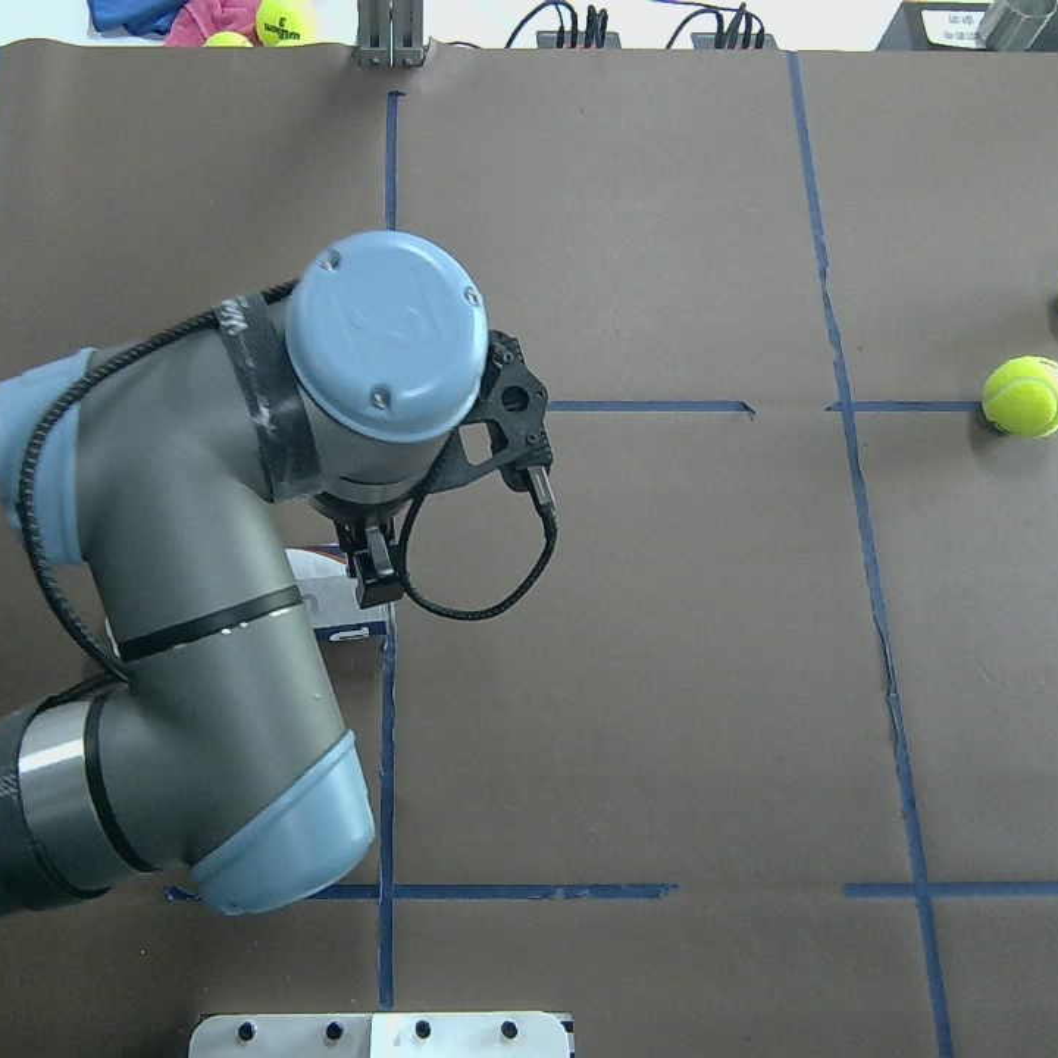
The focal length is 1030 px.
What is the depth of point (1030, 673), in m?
0.819
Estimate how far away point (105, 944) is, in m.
0.740
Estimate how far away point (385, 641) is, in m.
0.822
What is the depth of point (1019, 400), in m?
0.849
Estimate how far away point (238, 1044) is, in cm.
70.7
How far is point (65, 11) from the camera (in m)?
1.195
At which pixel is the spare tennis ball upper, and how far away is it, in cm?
(278, 22), 112.4 cm
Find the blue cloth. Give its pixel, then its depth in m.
(150, 18), 1.171 m
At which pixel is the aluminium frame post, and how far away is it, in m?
(388, 33), 0.990 m
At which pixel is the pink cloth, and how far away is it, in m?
(199, 19), 1.160 m
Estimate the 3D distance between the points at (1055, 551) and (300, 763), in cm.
74.8
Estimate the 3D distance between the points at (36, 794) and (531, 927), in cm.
46.5
